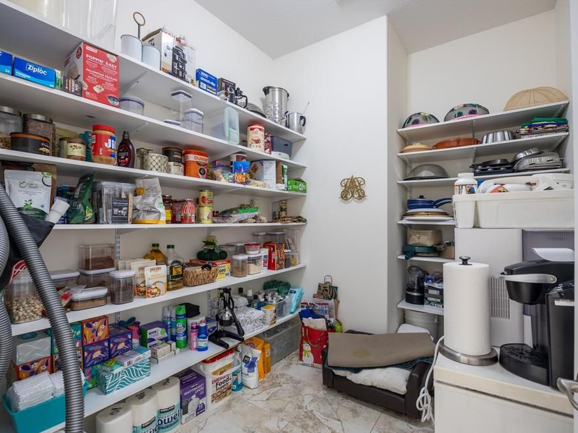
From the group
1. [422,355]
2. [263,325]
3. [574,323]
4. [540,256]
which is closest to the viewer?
[574,323]

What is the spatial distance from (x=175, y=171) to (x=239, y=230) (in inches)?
39.5

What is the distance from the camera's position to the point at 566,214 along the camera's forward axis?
98 centimetres

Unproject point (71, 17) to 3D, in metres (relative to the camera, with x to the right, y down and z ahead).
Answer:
(-1.04, -0.95, 1.35)

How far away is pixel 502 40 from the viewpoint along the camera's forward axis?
2.50 meters

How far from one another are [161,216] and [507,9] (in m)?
3.15

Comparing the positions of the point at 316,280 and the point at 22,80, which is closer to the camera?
the point at 22,80

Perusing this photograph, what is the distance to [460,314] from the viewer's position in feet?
2.99

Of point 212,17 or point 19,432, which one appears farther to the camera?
point 212,17

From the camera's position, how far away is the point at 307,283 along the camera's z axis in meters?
2.82

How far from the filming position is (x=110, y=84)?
1404 millimetres

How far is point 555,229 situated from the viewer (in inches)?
39.3

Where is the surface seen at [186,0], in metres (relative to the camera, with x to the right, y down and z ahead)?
(-0.79, -1.68, 2.18)

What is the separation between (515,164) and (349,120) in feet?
4.40

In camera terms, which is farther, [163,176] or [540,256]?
[163,176]

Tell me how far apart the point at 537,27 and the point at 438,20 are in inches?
31.8

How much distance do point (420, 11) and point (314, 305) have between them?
8.85 ft

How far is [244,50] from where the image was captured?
269 cm

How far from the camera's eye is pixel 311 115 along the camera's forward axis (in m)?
2.83

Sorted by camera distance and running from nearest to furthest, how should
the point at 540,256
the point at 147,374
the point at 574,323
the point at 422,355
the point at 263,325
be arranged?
the point at 574,323 → the point at 540,256 → the point at 147,374 → the point at 422,355 → the point at 263,325

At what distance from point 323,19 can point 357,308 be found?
260cm

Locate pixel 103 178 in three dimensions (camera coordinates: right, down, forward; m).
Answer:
(-1.09, -0.22, 1.64)

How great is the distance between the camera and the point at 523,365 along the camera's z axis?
817mm
